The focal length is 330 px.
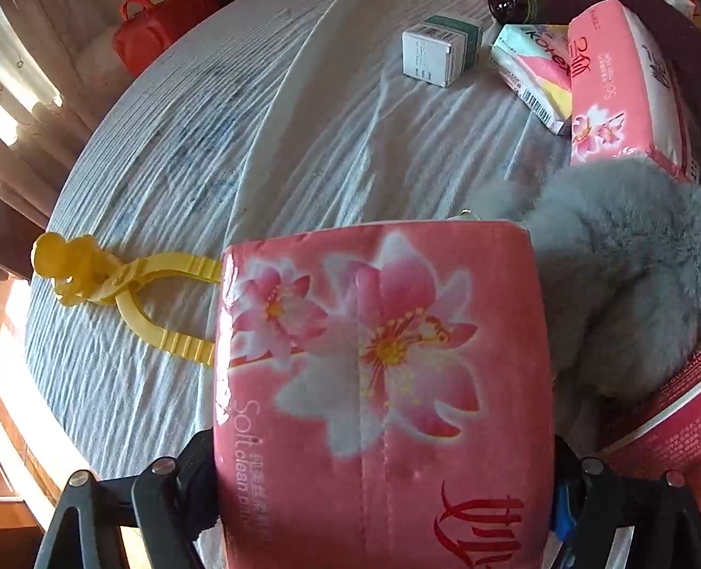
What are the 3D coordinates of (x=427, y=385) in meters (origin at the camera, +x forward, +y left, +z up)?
(0.072, -0.018, -0.023)

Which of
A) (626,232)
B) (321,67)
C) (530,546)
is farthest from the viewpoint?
(321,67)

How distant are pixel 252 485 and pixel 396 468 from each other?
37 millimetres

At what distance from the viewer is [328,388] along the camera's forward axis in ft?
0.25

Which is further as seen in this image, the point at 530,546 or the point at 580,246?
the point at 580,246

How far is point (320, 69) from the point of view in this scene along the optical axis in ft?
0.75

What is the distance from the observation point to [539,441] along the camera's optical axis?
0.06m

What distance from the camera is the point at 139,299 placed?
174 mm

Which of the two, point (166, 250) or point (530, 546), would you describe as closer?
point (530, 546)

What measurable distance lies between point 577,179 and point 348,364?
104 mm

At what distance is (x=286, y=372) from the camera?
0.08 m

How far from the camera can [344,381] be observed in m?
0.08

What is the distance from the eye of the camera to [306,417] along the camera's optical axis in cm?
7.4

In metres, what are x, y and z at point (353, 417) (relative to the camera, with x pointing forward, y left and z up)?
(0.073, 0.000, -0.031)

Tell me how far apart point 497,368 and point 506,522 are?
0.127ft

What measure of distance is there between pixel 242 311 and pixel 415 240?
0.164 ft

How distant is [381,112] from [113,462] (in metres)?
0.28

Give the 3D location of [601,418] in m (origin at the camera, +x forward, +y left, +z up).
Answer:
(0.110, -0.115, -0.060)

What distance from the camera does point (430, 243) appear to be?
8.4 cm

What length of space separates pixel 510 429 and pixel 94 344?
0.24 m

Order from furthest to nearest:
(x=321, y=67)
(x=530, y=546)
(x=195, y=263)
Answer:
(x=321, y=67)
(x=195, y=263)
(x=530, y=546)

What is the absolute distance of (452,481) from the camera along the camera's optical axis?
0.207ft
